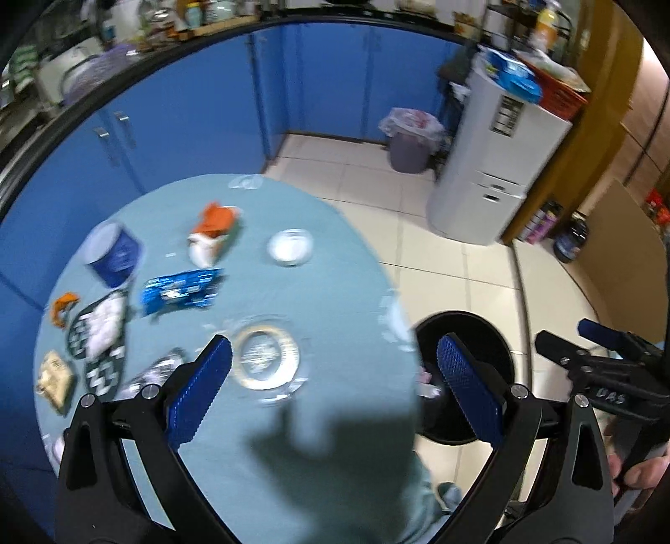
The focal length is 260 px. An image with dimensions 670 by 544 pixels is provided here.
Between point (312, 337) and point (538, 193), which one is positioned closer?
point (312, 337)

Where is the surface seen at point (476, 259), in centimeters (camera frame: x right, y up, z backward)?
(62.2, 4.4, -101.4)

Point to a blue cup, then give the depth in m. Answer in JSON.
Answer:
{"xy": [113, 255], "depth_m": 0.219}

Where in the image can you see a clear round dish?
(266, 358)

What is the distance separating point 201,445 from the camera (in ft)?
0.536

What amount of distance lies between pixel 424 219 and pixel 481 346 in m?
0.808

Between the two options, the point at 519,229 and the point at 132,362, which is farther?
the point at 519,229

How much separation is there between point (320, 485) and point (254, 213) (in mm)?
297

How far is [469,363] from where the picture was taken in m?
0.084

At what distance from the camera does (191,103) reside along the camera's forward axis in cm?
55.7

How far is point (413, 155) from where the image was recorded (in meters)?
1.189

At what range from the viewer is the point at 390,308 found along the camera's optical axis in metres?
0.239

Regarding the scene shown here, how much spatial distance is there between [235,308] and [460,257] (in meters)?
1.011

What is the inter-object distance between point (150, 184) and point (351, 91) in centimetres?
112.3

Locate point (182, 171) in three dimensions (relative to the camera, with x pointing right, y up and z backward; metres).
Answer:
(-0.448, 0.289, -0.629)

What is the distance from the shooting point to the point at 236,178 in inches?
13.47

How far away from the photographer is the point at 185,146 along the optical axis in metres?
0.606

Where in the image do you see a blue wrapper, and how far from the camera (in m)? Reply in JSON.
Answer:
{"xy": [182, 291], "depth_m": 0.220}

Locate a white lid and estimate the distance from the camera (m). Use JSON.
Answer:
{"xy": [291, 247], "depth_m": 0.262}

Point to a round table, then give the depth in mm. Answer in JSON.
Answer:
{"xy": [335, 289], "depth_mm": 249}

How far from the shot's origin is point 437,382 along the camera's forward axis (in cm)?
53.4

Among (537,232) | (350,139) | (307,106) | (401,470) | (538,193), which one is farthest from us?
(350,139)
